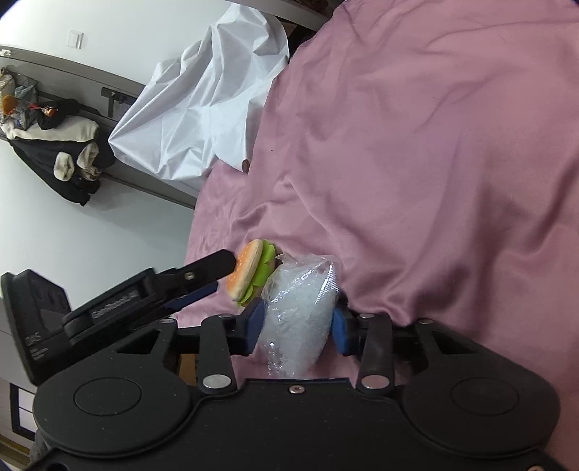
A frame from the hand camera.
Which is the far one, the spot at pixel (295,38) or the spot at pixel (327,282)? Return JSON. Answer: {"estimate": "spot at pixel (295,38)"}
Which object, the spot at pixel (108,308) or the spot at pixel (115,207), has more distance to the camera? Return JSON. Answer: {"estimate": "spot at pixel (115,207)"}
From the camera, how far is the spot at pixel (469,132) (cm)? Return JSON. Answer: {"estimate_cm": 10.3}
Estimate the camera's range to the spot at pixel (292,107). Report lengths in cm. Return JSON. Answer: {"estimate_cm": 30.6}
